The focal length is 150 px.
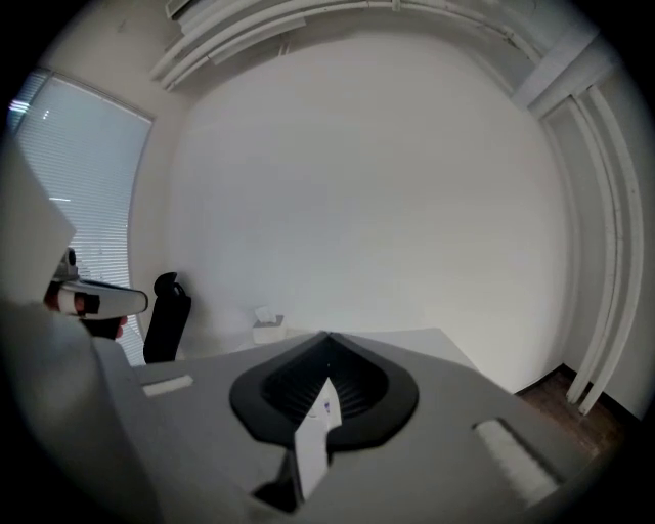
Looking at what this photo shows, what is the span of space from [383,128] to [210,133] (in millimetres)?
1098

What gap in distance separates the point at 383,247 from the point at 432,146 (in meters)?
0.49

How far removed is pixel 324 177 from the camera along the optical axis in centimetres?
58.4

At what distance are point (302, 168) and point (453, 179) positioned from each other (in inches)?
24.95

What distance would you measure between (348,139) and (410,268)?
0.59 metres

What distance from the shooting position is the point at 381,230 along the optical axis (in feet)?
1.83

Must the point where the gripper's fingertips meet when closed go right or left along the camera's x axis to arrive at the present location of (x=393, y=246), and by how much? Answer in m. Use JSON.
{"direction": "right", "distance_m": 0.239}

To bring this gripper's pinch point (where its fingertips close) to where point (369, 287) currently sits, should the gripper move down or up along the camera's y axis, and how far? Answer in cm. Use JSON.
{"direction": "down", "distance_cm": 6.0}

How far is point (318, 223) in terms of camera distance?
60.0 cm

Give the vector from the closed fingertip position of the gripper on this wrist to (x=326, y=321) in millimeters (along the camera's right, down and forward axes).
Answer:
(-11, 217, 513)

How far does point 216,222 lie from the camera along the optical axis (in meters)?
0.70

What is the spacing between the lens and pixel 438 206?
51.0 cm

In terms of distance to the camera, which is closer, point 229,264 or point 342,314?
point 342,314

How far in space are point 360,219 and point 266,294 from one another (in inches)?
20.47

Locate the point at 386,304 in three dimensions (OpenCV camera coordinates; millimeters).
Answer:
(214, 182, 569)

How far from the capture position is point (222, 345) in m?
0.71

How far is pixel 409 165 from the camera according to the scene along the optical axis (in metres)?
0.52

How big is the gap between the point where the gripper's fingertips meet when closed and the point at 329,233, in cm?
51.0

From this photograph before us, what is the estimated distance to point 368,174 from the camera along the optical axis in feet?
1.81

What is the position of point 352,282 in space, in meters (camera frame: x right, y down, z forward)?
(0.082, 0.098, 0.589)

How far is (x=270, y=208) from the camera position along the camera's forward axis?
0.64m

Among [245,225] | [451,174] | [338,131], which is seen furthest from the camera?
[245,225]

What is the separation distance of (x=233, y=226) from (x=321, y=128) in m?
0.62

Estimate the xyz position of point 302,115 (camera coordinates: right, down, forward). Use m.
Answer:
(-0.141, -0.696, 0.585)

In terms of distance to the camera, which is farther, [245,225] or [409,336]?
[245,225]

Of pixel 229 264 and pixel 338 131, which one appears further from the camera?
pixel 229 264

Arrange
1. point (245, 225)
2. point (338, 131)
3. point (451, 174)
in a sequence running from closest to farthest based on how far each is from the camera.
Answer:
point (451, 174)
point (338, 131)
point (245, 225)
